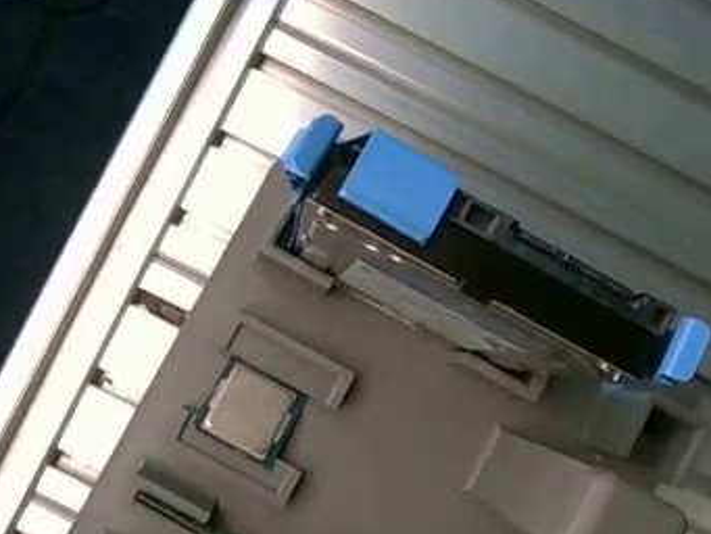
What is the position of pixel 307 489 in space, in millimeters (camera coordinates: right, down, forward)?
(-21, 96, 352)

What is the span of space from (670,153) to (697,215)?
1.23 inches

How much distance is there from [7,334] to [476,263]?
105.5 centimetres

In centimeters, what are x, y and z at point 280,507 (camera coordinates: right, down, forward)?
(-3.2, 10.4, 35.0)

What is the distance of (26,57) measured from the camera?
3.799 ft

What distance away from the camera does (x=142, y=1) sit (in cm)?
118.1

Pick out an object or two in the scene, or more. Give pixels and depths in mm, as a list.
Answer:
- grey fixture plate (376, 434): 356 mm
- disk (480, 257): 217 mm

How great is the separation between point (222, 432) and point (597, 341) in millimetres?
178

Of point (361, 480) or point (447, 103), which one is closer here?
point (361, 480)

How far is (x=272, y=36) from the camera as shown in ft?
1.226

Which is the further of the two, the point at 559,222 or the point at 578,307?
the point at 559,222

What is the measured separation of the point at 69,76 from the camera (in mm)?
1162

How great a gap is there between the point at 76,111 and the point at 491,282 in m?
1.061

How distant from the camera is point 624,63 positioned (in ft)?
1.269

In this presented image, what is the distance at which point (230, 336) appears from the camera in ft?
1.121

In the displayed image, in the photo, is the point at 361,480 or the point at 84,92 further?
the point at 84,92

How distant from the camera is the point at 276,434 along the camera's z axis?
34.5 cm

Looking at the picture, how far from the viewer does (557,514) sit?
24.4 centimetres
